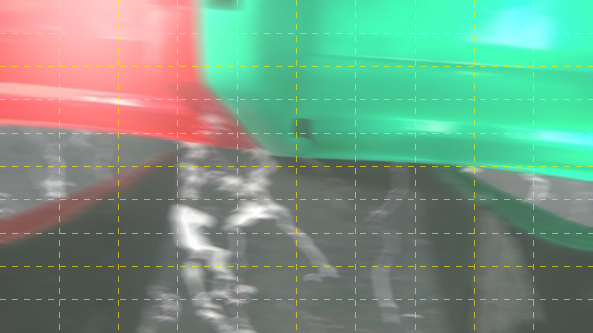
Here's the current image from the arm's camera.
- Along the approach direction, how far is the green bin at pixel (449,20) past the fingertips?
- 1.3 inches.
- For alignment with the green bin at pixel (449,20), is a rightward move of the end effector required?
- Yes.
